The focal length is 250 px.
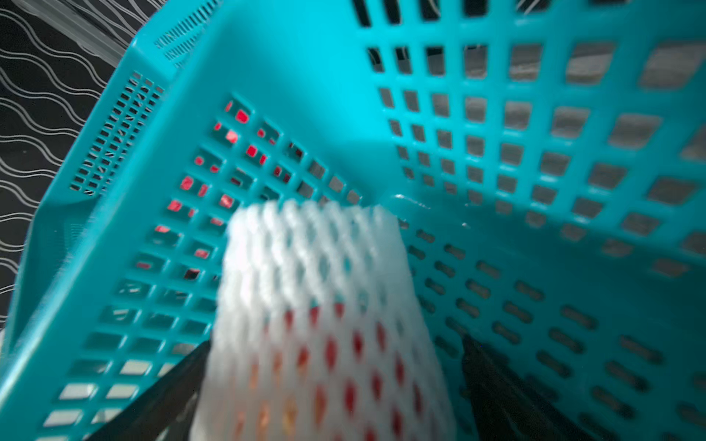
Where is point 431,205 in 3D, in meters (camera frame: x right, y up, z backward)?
(0.045, 0.005, -0.124)

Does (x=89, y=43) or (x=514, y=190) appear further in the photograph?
(x=89, y=43)

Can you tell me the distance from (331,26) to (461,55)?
0.133 feet

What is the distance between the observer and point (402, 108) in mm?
88

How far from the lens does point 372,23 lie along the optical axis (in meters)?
0.070

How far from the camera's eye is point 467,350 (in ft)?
0.312

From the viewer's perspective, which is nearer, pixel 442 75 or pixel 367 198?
pixel 442 75

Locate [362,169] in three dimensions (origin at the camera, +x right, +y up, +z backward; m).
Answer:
(0.010, 0.022, -0.128)

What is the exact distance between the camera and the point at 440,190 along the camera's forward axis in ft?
0.366

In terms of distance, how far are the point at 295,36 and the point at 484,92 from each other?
6.4 cm

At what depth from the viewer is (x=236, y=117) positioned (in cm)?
9.5

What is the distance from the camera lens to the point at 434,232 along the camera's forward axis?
121mm

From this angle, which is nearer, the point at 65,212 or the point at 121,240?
the point at 121,240

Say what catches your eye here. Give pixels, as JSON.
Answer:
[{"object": "net", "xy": [317, 245]}]

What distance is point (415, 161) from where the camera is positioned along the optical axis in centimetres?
10.7

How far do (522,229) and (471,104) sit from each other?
5.3 cm

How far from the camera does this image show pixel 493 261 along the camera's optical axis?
0.105 metres

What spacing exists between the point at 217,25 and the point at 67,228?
12.11 inches
